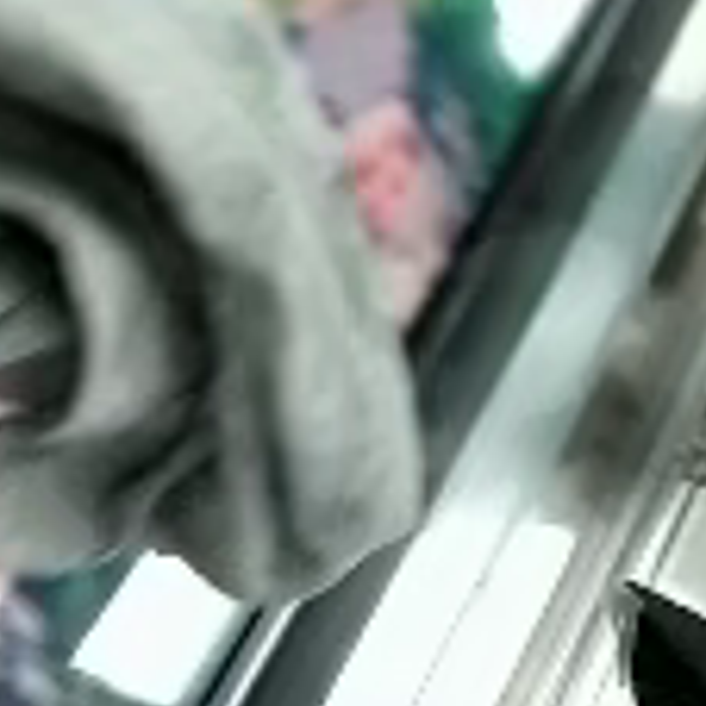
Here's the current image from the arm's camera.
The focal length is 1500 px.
> Determine the additional camera distance of the point at x=640, y=484 over the point at x=296, y=28. Use centimeters.
15.1 centimeters
> Give the depth of the point at x=140, y=446 relative to the camera. Use centimeters.
38.0 centimeters
> Need to know the nearer one: the point at x=246, y=659 or the point at x=534, y=571.
the point at x=246, y=659
